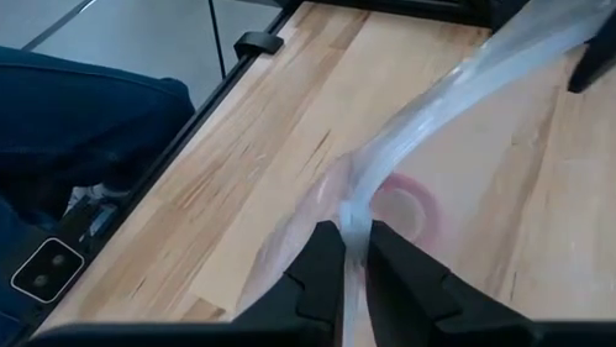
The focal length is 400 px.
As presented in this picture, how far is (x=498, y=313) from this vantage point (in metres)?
0.060

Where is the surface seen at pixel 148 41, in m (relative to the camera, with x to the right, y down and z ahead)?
(-0.735, -0.610, 1.855)

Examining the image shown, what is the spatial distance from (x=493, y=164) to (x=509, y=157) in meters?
0.016

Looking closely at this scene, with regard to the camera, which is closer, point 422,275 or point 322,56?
point 422,275

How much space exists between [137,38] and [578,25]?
2057 mm

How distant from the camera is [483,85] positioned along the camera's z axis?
116mm

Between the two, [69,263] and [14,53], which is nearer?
[69,263]

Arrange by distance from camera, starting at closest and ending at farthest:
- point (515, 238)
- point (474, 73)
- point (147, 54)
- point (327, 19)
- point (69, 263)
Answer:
point (474, 73) → point (515, 238) → point (69, 263) → point (327, 19) → point (147, 54)

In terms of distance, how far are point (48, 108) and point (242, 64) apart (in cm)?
30.5

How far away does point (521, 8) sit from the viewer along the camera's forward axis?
4.77 inches

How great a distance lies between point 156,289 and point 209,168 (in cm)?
12.1

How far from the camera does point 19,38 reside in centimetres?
205.9

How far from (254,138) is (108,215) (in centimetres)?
15.6

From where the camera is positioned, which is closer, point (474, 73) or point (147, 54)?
point (474, 73)

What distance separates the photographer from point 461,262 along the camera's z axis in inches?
11.53

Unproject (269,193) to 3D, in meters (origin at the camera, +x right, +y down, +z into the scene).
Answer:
(-0.034, 0.018, 0.359)

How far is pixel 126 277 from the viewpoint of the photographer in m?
0.333

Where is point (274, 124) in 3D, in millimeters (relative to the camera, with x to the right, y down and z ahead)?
(-34, -50, 409)

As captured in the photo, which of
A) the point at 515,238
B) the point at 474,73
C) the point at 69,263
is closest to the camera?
the point at 474,73

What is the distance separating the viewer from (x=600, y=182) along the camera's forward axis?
310mm

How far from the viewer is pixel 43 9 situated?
2197mm

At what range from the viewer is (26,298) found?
0.304 metres

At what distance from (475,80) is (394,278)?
6.9cm
